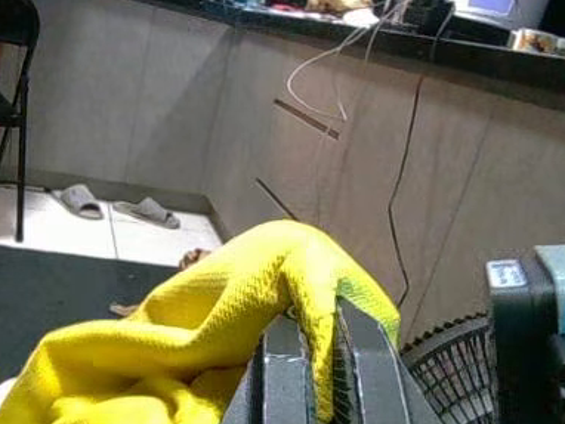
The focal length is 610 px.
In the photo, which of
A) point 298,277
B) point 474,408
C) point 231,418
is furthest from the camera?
point 474,408

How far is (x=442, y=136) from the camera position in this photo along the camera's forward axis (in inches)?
41.34

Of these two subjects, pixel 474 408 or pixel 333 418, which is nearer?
pixel 333 418

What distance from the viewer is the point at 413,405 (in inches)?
3.14

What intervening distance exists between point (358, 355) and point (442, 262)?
951 mm

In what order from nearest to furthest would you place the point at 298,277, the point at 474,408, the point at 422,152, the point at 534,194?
1. the point at 298,277
2. the point at 474,408
3. the point at 534,194
4. the point at 422,152

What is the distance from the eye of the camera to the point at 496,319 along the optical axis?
0.15m

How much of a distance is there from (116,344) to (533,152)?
0.85 m

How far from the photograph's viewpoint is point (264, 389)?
78 mm

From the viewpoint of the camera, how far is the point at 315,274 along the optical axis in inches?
3.93

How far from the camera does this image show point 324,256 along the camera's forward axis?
108mm

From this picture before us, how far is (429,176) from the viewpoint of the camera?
1.06 meters

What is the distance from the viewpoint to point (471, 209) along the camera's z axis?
96.3cm

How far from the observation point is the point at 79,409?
12.8cm

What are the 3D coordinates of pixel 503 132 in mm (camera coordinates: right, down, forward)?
(329, -118, 934)

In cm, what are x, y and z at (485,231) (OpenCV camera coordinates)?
(30.4, 3.0, 92.8)

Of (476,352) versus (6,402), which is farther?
(476,352)

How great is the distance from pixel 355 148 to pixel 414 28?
265mm

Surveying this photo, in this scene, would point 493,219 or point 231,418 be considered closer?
point 231,418

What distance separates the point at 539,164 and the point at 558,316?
77.8 cm

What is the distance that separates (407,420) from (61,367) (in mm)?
96

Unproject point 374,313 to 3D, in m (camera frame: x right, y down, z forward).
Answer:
(0.016, 0.018, 0.108)
